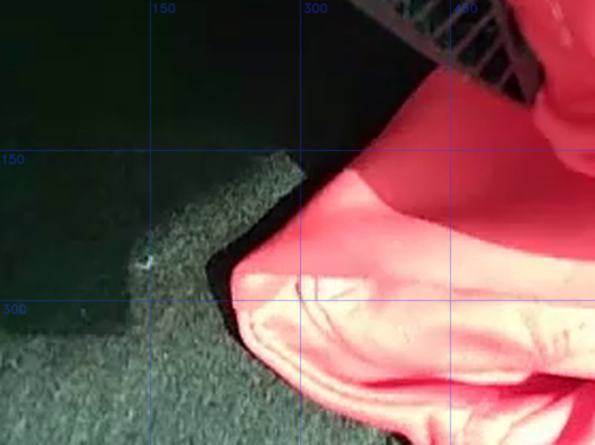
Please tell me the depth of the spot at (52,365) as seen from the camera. about 7.5 inches
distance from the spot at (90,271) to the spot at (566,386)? about 3.6 inches
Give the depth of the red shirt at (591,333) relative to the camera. about 6.1 inches
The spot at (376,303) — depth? about 6.6 inches
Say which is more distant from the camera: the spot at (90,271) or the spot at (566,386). the spot at (90,271)
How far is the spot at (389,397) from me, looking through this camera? about 6.8 inches
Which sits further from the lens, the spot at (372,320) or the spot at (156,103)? the spot at (156,103)
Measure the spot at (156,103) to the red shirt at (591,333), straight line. about 3.9 inches
